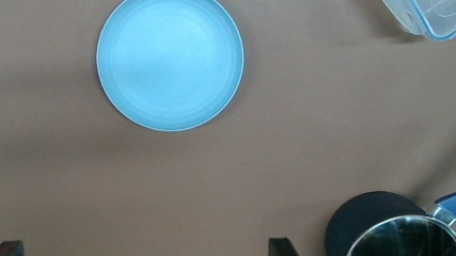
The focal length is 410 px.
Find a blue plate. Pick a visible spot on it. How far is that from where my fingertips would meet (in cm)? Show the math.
Where the fingertips would meet: at (148, 244), depth ~ 16.4 cm
Blue plate: at (169, 47), depth ~ 57.5 cm
Ahead = object depth - fingertip depth = 57.5 - 16.4 = 41.1 cm
Right of the fingertips ~ 0.2 cm
Down from the fingertips ~ -12.5 cm
Straight-line distance = sqrt(ahead**2 + right**2 + down**2) = sqrt(41.1**2 + 0.2**2 + (-12.5)**2) = 43.0 cm
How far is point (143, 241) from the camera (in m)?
0.63
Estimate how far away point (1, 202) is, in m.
0.62
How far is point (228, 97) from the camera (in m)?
0.58
